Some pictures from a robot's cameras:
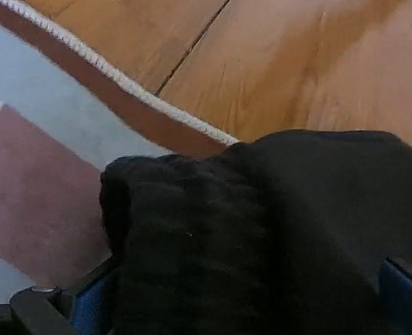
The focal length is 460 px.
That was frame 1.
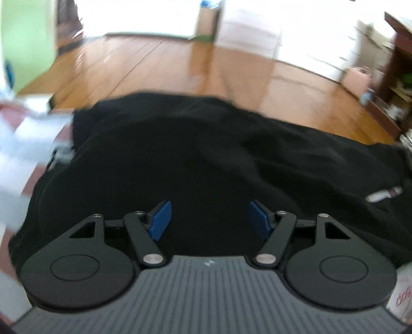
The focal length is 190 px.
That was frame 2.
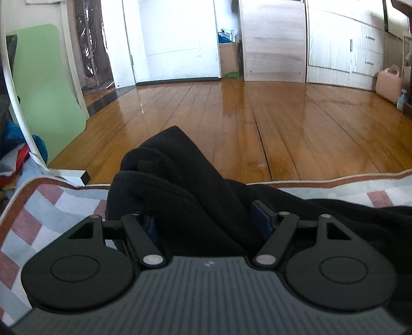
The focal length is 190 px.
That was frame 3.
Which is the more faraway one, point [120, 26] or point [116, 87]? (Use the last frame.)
point [116, 87]
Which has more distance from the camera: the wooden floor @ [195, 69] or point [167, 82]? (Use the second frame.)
the wooden floor @ [195, 69]
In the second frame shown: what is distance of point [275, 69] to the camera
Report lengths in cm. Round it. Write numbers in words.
ninety-nine centimetres
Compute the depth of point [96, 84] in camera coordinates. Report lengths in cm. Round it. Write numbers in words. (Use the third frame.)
one hundred sixty-seven centimetres
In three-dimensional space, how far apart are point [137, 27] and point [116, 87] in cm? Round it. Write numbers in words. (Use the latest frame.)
fifty-six centimetres
